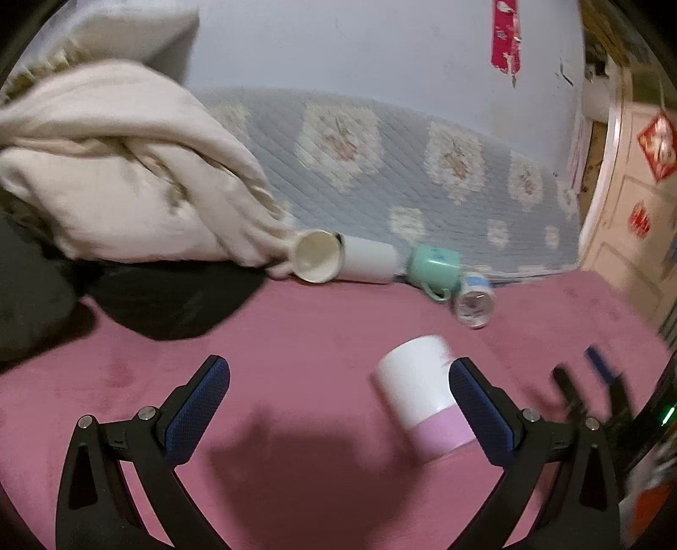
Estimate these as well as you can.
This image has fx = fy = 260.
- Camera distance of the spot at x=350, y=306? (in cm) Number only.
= 38.6
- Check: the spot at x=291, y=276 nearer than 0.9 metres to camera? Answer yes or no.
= yes
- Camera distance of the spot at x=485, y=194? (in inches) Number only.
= 23.0
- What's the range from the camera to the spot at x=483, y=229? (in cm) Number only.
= 60.4
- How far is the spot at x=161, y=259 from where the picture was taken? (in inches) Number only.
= 8.9
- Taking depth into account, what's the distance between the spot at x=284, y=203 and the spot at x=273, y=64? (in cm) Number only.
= 36.9
